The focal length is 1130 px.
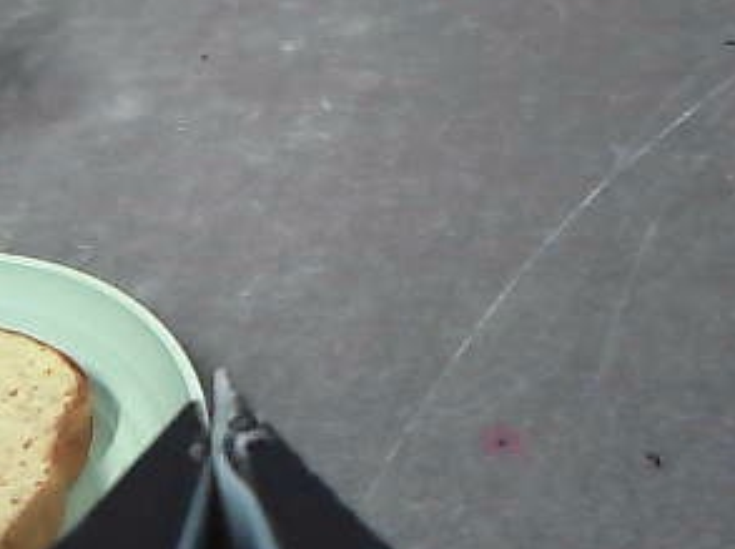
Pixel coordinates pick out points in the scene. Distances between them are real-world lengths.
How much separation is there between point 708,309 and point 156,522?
0.274 meters

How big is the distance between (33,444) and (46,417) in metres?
0.010

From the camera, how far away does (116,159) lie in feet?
1.431

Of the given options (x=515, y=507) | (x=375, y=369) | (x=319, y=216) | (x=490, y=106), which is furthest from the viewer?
(x=490, y=106)

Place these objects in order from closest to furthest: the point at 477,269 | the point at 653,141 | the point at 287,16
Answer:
the point at 477,269, the point at 653,141, the point at 287,16

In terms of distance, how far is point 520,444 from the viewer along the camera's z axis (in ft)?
0.995

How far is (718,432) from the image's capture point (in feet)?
1.000

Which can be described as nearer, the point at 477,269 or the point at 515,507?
the point at 515,507

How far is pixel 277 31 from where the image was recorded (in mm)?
527

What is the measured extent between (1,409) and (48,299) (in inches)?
1.87

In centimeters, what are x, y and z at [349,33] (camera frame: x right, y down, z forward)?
(-0.8, -11.2, 52.1)

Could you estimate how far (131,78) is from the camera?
494 mm

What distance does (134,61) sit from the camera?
509 mm

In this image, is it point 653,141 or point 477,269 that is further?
point 653,141

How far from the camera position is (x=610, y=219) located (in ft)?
1.266

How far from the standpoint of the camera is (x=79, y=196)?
414mm

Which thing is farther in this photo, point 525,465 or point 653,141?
point 653,141

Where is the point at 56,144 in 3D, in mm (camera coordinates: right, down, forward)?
(-127, -53, 449)

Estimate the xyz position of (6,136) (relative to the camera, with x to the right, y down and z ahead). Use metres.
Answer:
(-0.150, -0.057, 0.455)

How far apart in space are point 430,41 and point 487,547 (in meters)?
0.287

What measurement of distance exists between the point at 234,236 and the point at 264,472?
0.927 ft

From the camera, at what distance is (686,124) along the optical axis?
43.5cm

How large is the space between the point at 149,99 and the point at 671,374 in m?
0.254
